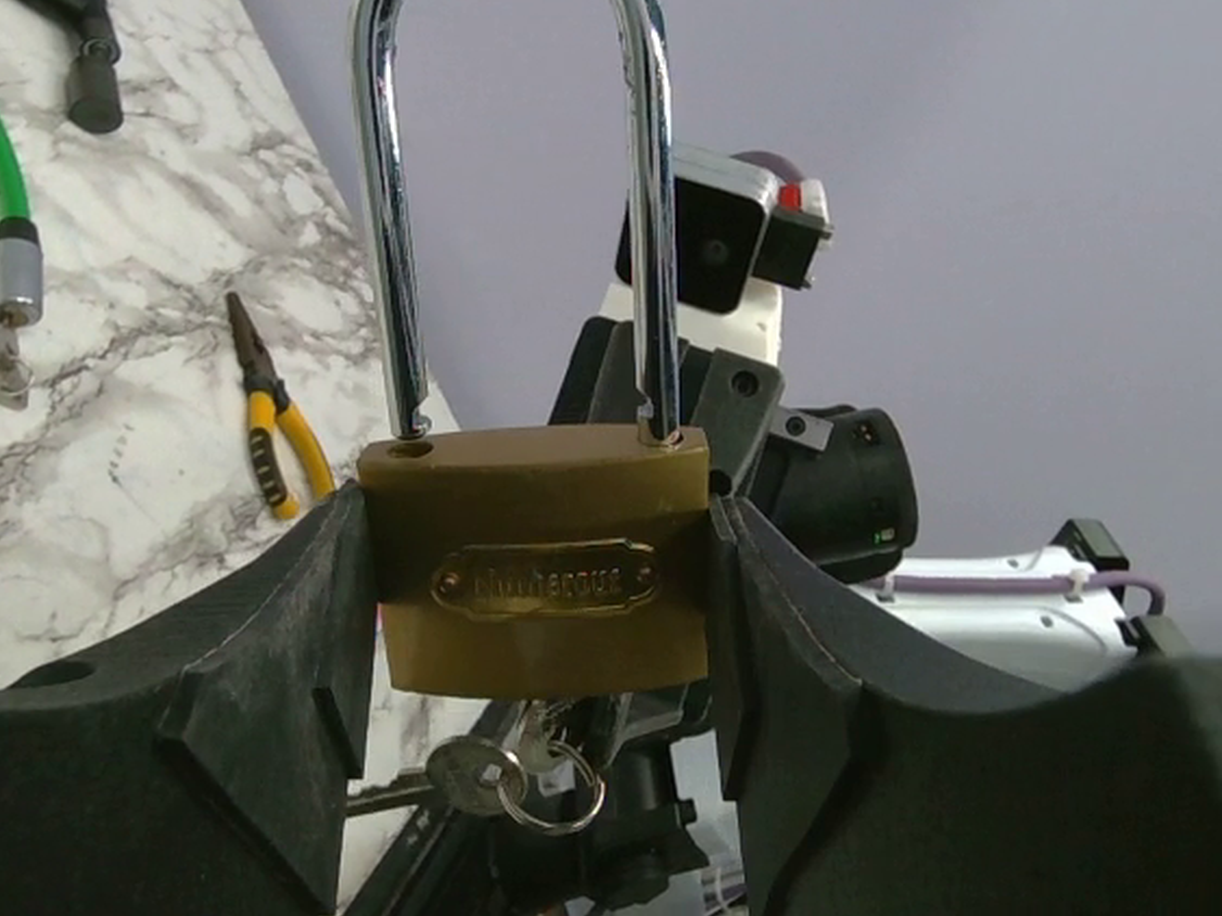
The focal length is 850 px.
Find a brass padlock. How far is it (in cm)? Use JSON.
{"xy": [541, 550], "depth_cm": 13.5}
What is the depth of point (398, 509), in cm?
13.5
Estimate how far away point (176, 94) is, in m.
0.622
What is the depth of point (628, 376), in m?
0.236
